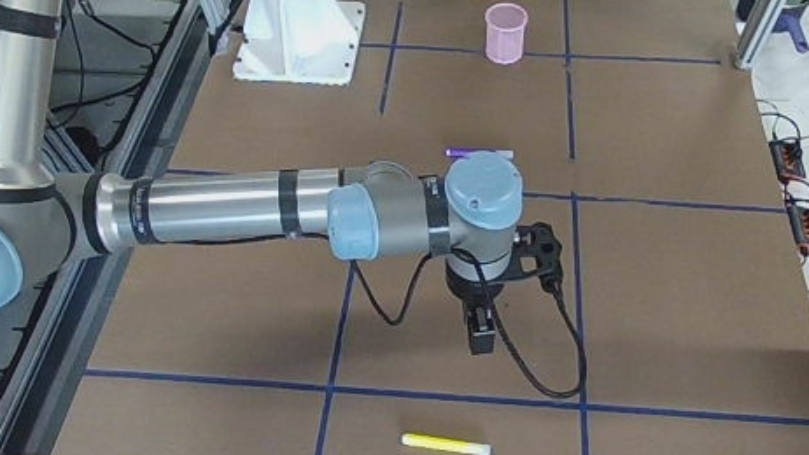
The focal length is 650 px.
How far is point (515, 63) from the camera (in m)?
1.453
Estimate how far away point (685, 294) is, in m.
1.125
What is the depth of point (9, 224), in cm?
58.0
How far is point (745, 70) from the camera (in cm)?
142.1
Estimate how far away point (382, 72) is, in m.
1.437
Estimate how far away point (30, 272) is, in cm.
61.6
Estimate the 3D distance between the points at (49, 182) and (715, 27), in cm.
141.1
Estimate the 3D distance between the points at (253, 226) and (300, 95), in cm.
71.1
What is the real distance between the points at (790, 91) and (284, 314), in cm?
127.4
